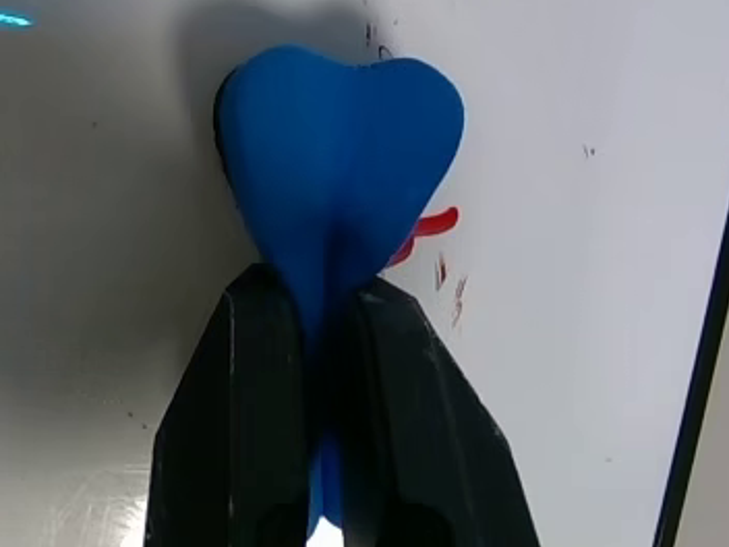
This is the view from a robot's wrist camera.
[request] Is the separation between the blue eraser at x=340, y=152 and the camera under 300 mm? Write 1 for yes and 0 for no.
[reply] 1
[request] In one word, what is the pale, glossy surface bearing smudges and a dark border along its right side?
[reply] Whiteboard
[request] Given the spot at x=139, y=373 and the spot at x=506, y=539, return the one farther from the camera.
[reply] spot at x=139, y=373
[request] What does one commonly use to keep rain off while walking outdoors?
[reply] An umbrella or a raincoat
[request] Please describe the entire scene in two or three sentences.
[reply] Two black gripper fingers hold a soft-looking blue object that is wide at the top and pinched in the middle. Behind it is a glossy white board with a bold red mark and several small dark smudges. A black edge runs along the right side, and bright reflections appear on the left and near the bottom.
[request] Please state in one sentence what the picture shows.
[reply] The picture shows a black gripper holding a blue, eraser-like object against a white board that has a red mark on it.
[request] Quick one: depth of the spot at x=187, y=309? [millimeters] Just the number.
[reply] 130
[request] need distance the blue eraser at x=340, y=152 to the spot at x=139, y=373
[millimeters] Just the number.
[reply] 48
